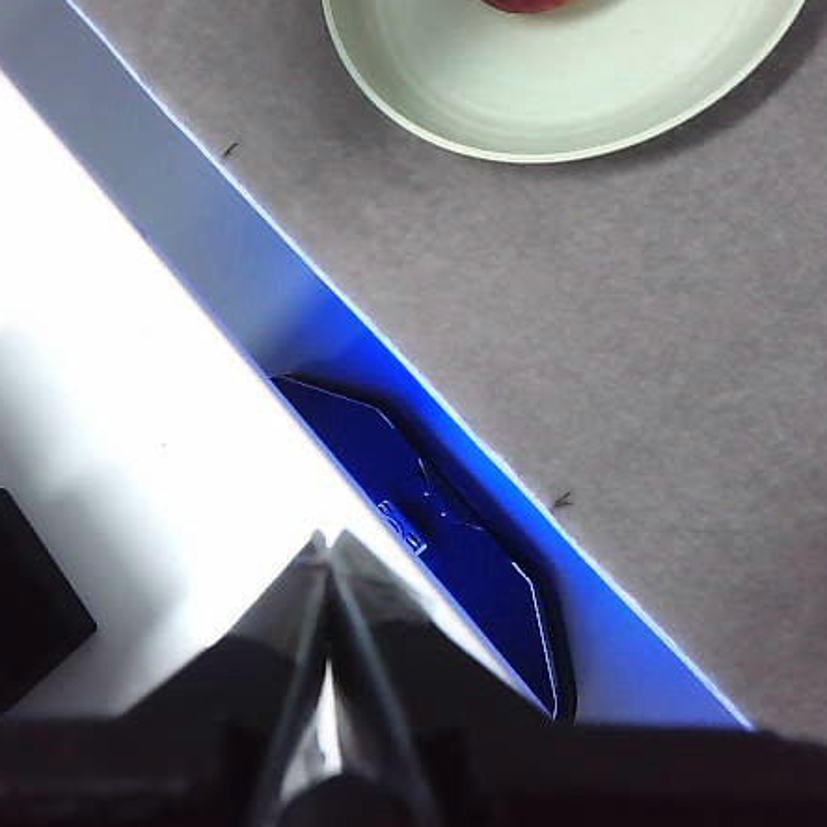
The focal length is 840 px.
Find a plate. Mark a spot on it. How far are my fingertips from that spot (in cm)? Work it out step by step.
Where the fingertips would meet: at (330, 557), depth ≈ 13.4 cm
Plate: at (596, 82), depth ≈ 34.7 cm
Forward = object depth - fingertip depth = 34.7 - 13.4 = 21.3 cm
Right of the fingertips ≈ 10.9 cm
Down from the fingertips ≈ -15.5 cm
Distance = √(forward² + right² + down²) = √(21.3² + 10.9² + (-15.5)²) = 28.5 cm
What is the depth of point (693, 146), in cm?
33.6
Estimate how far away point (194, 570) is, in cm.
36.3
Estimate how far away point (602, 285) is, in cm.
33.7
